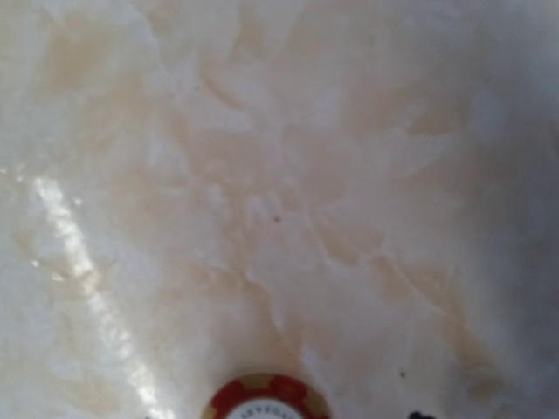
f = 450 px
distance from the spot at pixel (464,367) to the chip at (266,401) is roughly 6.1 cm
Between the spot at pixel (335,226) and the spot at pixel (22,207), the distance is 9.7 cm.
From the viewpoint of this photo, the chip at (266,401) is 12.4 cm away.
